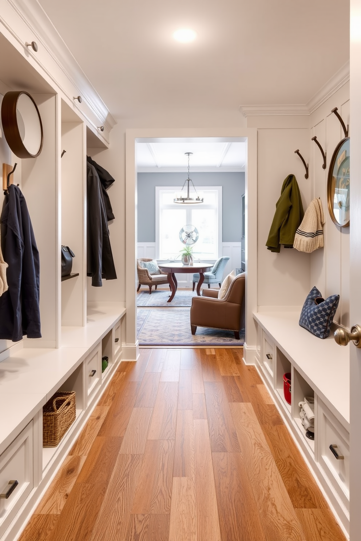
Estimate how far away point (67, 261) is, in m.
2.852
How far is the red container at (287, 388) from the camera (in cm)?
254.7
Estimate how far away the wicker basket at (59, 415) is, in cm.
203.7
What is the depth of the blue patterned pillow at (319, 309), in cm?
274.6
